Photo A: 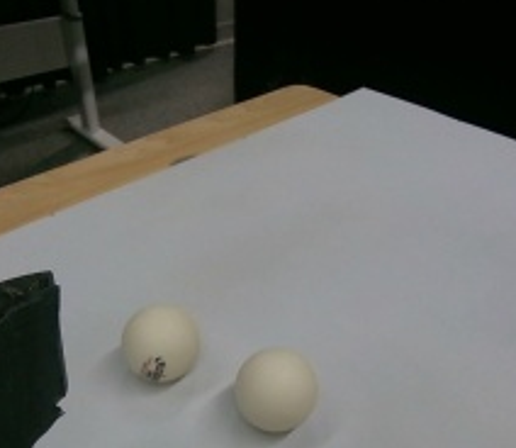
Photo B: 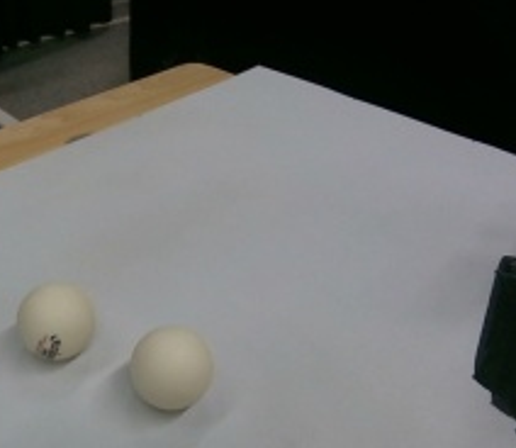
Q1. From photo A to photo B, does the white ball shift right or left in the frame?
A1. left

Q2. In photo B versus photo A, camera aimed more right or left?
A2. right

